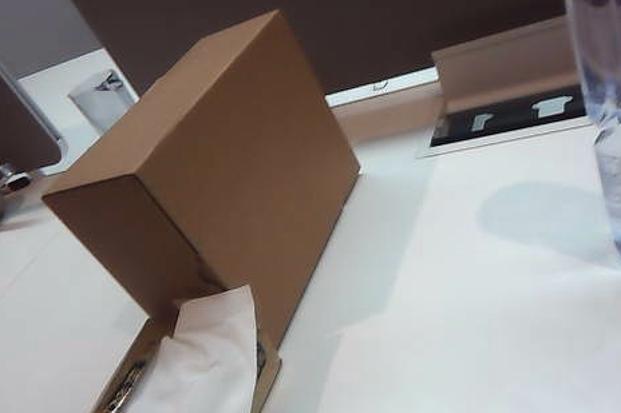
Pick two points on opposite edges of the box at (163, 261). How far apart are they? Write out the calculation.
Actual size: about 17.7 cm
Edges: (62, 220), (293, 313)
Size in the image = sqrt((293 - 62)^2 + (313 - 220)^2) = 249 px
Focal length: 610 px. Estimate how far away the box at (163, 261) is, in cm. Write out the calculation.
Distance from the camera = focal length * actual size / size in the image = 610 * 17.7 / 249 = 43.4 cm
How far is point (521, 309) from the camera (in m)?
0.396
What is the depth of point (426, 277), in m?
0.455
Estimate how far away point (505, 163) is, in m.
0.526
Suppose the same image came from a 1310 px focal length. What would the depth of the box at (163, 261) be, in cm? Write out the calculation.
Distance from the camera = focal length * actual size / size in the image = 1310 * 17.7 / 249 = 93.1 cm
